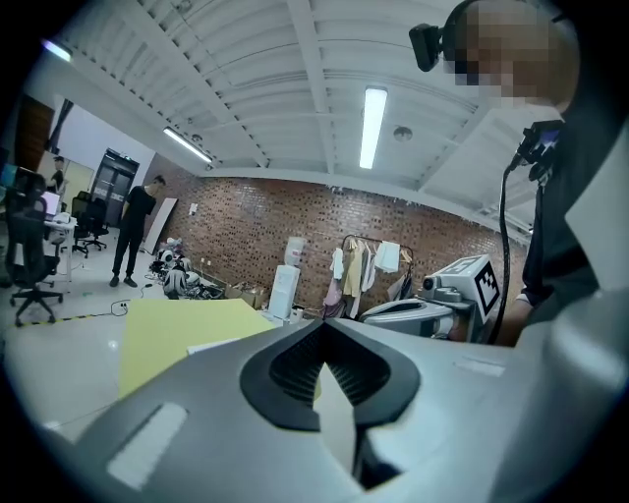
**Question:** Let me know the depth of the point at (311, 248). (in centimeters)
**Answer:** 258.7cm.

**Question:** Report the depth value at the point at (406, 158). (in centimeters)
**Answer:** 195.4cm.

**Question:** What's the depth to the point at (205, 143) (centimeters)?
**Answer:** 245.7cm.

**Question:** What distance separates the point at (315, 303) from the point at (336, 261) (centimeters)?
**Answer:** 92.3cm.

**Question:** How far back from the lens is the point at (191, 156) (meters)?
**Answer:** 2.712m.

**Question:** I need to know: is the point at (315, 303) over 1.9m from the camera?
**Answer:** Yes.

